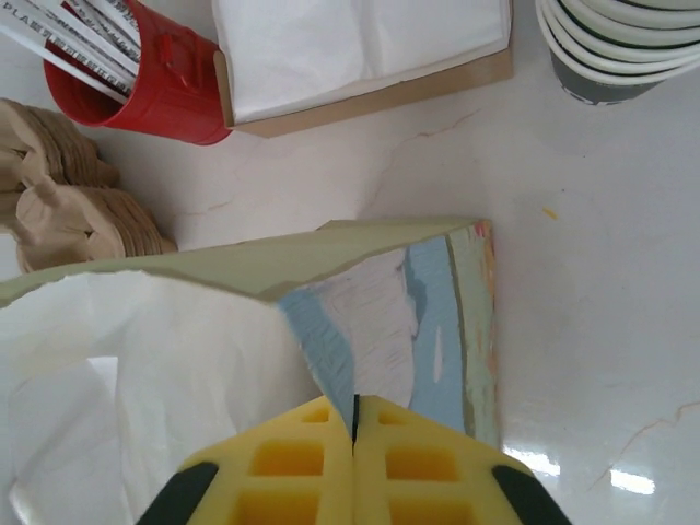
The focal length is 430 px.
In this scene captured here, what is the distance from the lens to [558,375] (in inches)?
12.11

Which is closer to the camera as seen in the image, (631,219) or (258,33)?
(631,219)

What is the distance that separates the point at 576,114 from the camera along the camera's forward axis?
0.937 feet

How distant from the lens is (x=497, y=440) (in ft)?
1.040

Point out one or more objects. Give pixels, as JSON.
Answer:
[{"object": "paper bag", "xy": [361, 317]}]

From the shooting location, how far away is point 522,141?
0.984ft

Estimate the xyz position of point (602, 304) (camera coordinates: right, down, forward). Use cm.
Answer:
(17.4, 2.9, 29.2)

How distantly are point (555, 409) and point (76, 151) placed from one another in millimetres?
458

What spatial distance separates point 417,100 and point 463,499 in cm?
30.5

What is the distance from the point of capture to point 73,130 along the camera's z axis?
401 mm

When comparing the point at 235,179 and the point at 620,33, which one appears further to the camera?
the point at 235,179

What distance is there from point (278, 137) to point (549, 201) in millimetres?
225

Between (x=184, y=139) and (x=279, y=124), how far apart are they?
9.6cm

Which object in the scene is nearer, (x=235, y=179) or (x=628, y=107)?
(x=628, y=107)

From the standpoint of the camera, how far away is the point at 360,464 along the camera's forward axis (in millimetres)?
65

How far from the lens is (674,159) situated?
267mm

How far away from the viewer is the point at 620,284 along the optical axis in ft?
0.940

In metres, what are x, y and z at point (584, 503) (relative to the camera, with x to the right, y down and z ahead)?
(0.173, 0.176, 0.310)
